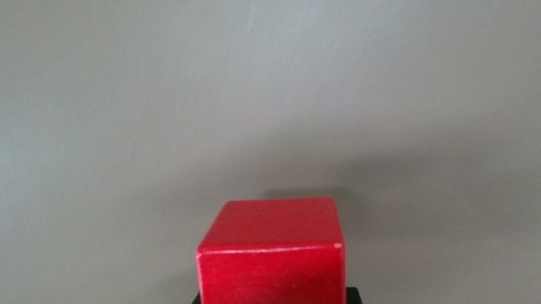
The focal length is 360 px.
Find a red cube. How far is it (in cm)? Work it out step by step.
Pixel: (272, 276)
Edge pixels: (200, 286), (344, 281)
Span in the image = sqrt((344 - 200)**2 + (286 - 281)**2) = 144 px
Real span ~ 4.8 cm
Depth = focal length * real span / span in the image = 360 * 4.8 / 144 = 12.0 cm
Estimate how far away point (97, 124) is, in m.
0.196
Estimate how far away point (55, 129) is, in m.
0.196
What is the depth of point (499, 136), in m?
0.194
